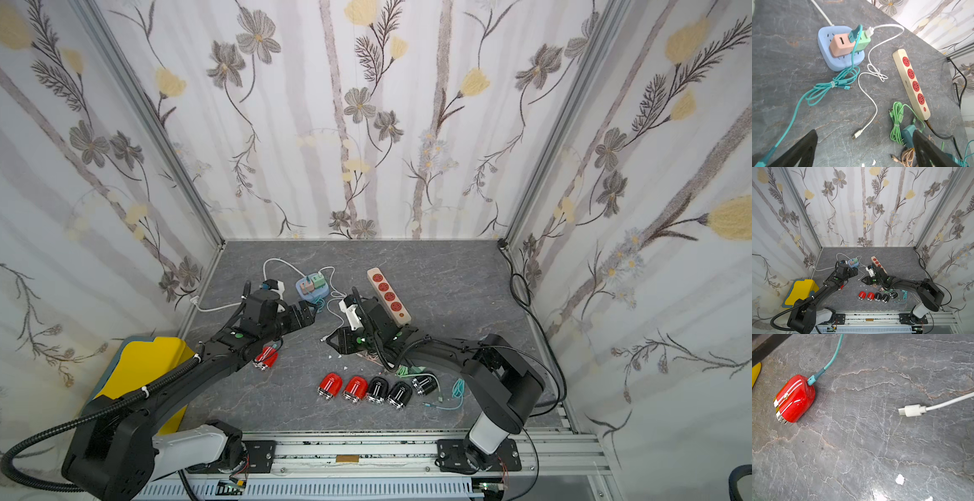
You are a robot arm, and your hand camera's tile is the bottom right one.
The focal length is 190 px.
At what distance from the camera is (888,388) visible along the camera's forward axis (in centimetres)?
21.9

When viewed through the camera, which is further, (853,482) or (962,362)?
(853,482)

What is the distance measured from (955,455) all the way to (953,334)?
10.4 centimetres

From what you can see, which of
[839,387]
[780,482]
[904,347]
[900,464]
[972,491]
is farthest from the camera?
[780,482]

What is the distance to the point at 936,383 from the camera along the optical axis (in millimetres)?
192

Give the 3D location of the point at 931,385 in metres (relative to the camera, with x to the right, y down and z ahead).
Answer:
(0.065, -0.029, 0.194)

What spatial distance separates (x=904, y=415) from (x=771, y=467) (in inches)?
9.58

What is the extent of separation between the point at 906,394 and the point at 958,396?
4.7 centimetres

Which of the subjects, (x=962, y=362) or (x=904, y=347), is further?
(x=904, y=347)

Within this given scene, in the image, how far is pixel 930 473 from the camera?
181mm

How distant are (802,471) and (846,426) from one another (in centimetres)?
9.6

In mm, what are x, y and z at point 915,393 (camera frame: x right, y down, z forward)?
(52, -23, 201)

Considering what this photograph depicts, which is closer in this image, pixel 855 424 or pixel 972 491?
pixel 972 491

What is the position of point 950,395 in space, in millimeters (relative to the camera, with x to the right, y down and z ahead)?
(78, -20, 183)

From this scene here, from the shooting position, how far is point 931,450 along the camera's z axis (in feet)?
0.604

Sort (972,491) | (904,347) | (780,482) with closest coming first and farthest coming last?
(972,491) → (904,347) → (780,482)

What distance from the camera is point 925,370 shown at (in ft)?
0.656

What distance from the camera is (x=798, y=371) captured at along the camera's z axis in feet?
1.060

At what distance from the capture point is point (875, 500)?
0.206 meters

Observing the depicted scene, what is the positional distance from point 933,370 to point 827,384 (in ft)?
0.473

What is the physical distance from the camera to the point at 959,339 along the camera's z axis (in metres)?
0.187

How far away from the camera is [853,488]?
0.728ft

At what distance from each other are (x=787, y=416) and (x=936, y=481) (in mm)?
203
